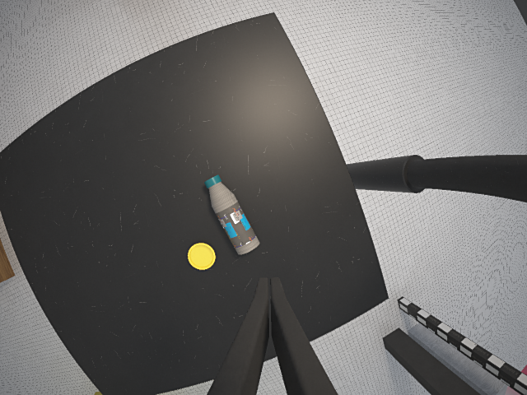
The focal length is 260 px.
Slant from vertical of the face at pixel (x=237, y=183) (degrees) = 90°
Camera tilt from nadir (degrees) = 8°
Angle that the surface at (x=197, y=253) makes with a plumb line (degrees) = 90°
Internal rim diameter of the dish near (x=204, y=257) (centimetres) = 4.8 cm
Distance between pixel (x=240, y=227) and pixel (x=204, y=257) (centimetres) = 10.7 cm
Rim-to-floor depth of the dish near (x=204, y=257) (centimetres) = 0.7 cm
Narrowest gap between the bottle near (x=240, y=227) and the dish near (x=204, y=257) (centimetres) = 4.2 cm
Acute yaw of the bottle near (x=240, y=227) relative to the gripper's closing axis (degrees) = 64°
